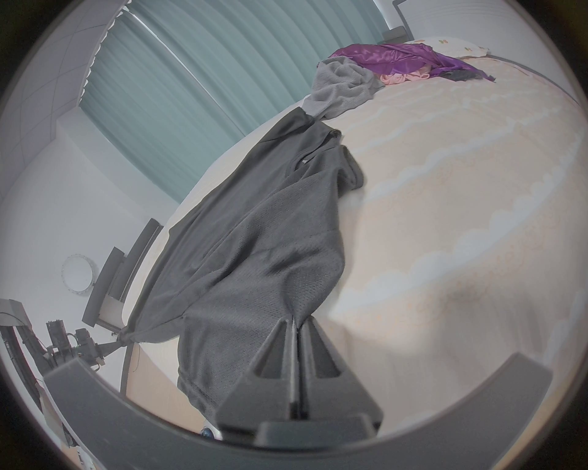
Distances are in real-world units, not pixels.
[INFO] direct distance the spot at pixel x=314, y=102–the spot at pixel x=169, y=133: 2.047 metres
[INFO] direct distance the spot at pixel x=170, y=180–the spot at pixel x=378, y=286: 2.712 metres
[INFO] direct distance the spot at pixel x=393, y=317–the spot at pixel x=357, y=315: 0.020 metres
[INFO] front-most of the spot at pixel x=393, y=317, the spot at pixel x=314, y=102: The spot at pixel x=393, y=317
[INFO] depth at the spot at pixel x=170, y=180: 1.884 metres
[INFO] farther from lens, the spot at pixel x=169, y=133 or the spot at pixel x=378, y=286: The spot at pixel x=169, y=133
